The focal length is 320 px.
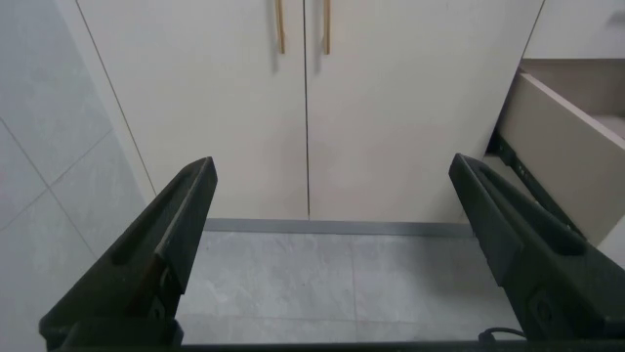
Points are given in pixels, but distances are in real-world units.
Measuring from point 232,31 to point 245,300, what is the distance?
24.90 inches

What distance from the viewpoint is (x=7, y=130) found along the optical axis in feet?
1.55

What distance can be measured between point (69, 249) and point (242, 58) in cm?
49.6

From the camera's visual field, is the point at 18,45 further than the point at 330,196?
No

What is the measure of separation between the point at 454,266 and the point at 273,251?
0.52 meters

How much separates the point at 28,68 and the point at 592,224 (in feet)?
2.99

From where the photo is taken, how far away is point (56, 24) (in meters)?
0.55

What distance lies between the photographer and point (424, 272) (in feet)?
2.85

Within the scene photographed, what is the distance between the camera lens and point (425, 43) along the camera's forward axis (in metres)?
0.56

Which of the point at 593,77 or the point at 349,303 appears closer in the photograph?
the point at 593,77

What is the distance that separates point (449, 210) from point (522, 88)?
0.35m

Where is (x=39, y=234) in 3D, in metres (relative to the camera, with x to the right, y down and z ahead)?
(-0.468, 0.091, 0.531)

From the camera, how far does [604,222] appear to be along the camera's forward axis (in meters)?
0.43

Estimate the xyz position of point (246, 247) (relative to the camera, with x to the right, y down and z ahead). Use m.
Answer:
(-0.198, 0.204, 0.961)

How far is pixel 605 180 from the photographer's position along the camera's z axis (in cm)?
42.7

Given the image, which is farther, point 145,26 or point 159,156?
point 159,156

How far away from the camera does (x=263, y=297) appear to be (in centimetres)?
81.8

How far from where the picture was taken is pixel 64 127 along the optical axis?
0.58 m

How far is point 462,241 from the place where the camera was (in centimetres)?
95.0

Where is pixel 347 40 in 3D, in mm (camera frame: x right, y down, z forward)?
(65, -254, 566)

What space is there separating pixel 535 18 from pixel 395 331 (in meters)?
0.70
